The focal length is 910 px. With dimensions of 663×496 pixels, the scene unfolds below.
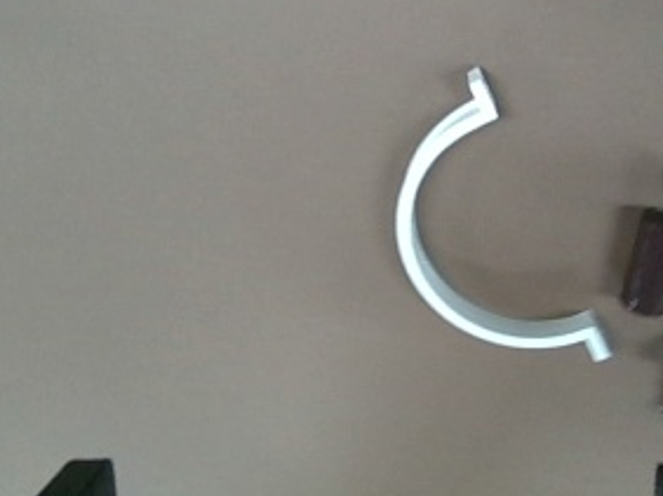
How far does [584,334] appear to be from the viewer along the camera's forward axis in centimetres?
55.9

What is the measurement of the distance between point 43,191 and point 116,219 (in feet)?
0.162

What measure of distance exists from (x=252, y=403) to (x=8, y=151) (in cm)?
23.1

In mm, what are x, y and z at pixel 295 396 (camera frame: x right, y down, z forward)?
(-23, 100, 642)

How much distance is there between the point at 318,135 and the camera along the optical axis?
0.560 m

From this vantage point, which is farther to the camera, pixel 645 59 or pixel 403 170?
pixel 403 170

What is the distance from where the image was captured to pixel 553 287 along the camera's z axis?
574 mm

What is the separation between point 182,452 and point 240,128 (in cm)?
25.0

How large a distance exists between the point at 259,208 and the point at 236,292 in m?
0.064

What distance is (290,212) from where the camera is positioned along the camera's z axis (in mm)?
585

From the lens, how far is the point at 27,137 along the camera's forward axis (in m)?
0.596

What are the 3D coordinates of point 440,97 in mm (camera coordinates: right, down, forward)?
(65, -90, 535)

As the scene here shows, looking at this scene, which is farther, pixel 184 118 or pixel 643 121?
pixel 184 118

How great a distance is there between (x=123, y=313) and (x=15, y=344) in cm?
8.5

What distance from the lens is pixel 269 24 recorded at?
1.758 feet

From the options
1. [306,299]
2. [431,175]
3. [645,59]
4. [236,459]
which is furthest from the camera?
[236,459]

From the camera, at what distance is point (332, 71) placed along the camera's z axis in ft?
1.776

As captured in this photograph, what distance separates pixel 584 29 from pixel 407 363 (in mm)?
249

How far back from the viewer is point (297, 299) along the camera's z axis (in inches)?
24.04

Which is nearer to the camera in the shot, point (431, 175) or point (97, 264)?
point (431, 175)

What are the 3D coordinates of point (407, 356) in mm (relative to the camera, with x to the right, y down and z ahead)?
(52, 71, 614)

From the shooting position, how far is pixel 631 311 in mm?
545

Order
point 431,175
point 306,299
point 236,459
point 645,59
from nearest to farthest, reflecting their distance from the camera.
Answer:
point 645,59 < point 431,175 < point 306,299 < point 236,459
